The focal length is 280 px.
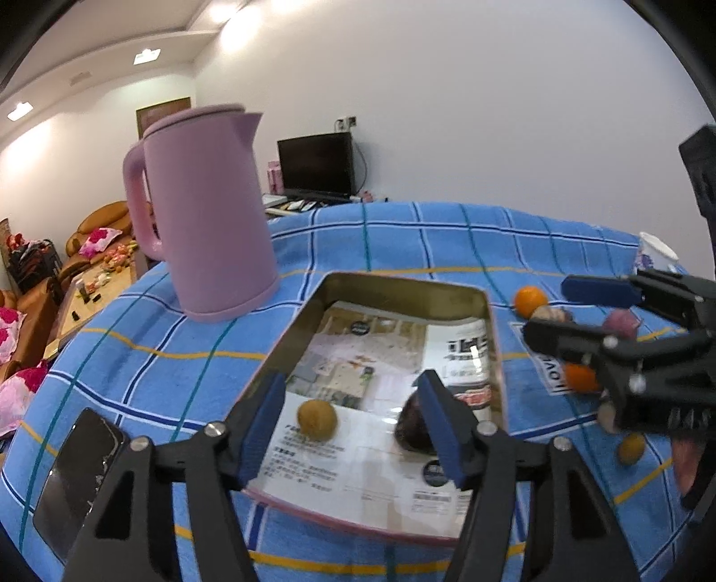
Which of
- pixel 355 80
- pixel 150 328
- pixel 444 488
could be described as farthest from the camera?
pixel 355 80

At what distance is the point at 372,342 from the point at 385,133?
163.2 centimetres

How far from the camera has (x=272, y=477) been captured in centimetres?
13.9

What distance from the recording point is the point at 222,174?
21.7 centimetres

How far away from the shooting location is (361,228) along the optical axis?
1.221 ft

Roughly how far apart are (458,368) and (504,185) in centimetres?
135.2

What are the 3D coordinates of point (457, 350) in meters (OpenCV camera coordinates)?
(0.092, 0.038, 0.221)

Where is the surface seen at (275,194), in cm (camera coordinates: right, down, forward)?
(-66.3, -99.9, 223.4)

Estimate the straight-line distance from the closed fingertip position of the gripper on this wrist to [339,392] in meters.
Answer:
0.07

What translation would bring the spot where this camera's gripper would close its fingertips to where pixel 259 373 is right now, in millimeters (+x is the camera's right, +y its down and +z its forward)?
(-56, 7, 29)

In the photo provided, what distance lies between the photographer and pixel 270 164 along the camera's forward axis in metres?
2.11

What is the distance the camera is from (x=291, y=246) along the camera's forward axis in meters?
0.38

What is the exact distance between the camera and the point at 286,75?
5.304ft

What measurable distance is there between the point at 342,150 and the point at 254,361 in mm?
1684

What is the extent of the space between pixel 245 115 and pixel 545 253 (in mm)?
450

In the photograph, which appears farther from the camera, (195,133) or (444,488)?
(195,133)

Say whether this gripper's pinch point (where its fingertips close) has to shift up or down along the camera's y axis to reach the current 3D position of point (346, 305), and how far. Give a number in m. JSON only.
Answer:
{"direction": "up", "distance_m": 0.036}

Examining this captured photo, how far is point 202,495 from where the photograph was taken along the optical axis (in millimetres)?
48

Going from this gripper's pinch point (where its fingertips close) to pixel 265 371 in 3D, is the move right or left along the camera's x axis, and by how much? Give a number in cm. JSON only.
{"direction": "left", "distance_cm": 5.4}

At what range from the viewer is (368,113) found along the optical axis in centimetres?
142.5

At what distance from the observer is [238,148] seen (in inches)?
8.64

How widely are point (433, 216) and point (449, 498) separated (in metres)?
0.36

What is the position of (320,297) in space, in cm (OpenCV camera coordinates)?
(-2.7, -0.8, 24.6)

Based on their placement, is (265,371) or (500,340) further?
(500,340)

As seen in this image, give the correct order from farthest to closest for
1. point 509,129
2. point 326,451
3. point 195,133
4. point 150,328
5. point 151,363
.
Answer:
point 509,129
point 150,328
point 151,363
point 195,133
point 326,451

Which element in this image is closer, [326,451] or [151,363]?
[326,451]

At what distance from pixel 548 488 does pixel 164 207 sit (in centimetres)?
32.7
